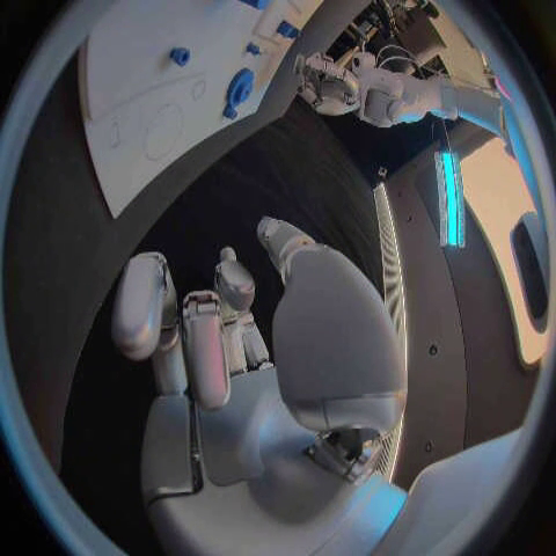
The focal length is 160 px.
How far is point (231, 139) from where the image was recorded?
35.5cm

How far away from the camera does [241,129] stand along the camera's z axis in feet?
1.191

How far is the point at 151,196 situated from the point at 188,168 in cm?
9.8

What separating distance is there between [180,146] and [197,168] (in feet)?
0.399

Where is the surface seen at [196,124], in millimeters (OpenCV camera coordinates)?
(-122, -190, 182)

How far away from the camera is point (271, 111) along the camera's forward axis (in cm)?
45.4

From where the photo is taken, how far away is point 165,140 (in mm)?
147

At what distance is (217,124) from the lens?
9.12 inches

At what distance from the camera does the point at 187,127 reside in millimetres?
169

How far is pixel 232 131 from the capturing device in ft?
1.077

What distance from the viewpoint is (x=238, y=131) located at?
356 mm

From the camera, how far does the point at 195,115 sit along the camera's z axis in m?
0.164

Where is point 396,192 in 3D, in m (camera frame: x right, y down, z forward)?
(2.037, -1.117, 1.993)

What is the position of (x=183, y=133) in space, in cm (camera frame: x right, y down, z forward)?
(-13.4, -16.9, 17.1)
